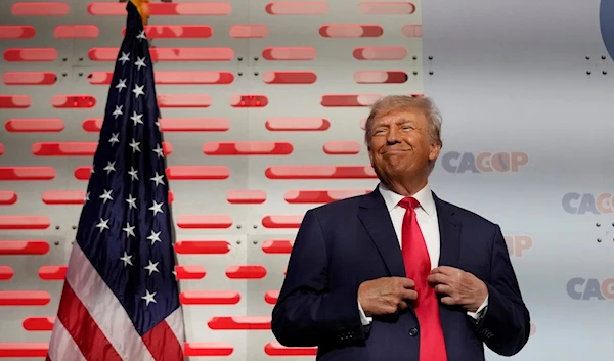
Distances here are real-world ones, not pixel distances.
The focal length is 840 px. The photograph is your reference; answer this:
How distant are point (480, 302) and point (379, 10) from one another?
1552 mm

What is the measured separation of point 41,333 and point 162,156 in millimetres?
805

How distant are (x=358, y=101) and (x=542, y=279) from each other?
98cm

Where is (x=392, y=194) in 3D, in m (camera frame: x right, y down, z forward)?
(0.24, 0.04, 2.40)

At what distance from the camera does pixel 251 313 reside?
3.15m

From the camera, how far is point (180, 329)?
307cm

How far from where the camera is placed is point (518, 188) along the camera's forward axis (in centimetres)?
323

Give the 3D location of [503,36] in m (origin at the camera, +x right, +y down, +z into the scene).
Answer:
(0.79, -0.58, 3.36)

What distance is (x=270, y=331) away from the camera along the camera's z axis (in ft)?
10.3

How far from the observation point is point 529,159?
326cm

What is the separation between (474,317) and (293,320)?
0.48 m

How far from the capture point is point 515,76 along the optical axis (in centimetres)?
332

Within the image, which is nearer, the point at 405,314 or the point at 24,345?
the point at 405,314

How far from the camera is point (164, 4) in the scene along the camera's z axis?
3.37 m

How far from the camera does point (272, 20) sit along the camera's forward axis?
11.0 feet

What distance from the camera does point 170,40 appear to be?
3.35 meters

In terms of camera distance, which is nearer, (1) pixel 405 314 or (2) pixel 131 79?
(1) pixel 405 314

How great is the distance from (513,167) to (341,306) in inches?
54.1

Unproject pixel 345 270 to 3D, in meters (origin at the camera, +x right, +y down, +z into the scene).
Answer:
(0.10, 0.24, 2.26)

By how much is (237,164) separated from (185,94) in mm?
351

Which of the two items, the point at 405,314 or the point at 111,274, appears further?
the point at 111,274
